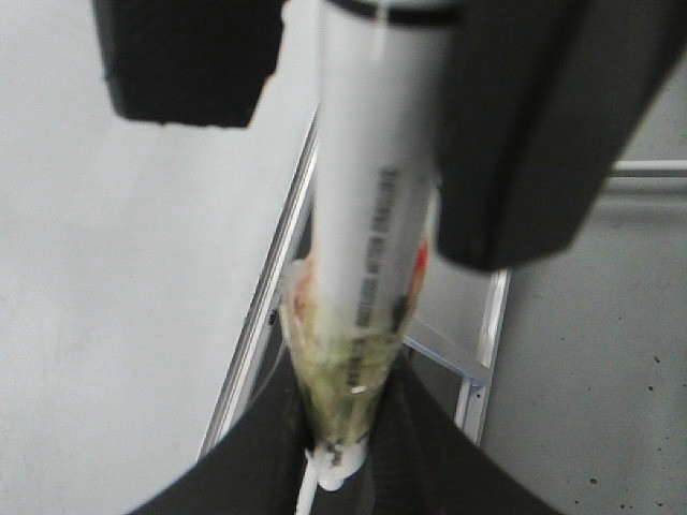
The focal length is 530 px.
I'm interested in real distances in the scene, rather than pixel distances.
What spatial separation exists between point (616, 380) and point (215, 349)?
0.864 m

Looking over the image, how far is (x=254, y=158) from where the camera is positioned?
0.282 meters

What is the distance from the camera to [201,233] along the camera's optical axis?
0.835 ft

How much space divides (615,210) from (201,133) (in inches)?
38.69

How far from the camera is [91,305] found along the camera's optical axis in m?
0.210

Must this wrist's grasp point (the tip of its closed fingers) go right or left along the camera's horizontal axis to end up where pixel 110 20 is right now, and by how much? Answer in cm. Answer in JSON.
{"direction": "left", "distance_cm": 2.6}

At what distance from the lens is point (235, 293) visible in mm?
276

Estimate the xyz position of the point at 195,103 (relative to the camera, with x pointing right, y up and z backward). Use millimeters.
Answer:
(-20, 18, -73)

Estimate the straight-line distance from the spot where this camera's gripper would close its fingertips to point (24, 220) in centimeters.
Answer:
13.8

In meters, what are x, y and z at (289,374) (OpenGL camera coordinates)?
(-0.010, -0.025, -0.097)

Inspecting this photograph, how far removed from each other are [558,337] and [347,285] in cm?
101.7

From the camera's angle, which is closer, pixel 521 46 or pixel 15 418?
pixel 521 46

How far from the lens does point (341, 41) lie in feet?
0.170

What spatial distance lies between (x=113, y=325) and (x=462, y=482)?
0.187 meters

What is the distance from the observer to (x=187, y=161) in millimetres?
245

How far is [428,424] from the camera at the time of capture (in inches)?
3.25

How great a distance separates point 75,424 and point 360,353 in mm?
175

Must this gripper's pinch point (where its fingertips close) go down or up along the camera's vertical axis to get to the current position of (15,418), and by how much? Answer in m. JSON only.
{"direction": "down", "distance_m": 0.032}

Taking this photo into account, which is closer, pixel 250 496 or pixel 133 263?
pixel 250 496

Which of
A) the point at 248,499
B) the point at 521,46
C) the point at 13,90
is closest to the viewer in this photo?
the point at 521,46

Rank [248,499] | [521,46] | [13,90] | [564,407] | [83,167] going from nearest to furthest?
[521,46], [248,499], [13,90], [83,167], [564,407]

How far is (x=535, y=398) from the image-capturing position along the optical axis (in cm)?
96.9

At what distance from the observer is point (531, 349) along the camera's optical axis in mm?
1004

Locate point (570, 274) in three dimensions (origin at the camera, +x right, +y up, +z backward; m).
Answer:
(0.436, -0.073, -1.026)

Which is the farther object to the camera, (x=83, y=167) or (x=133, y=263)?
(x=133, y=263)

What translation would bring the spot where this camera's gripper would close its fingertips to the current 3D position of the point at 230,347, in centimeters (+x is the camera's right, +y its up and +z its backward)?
(-5.9, -2.5, -16.0)
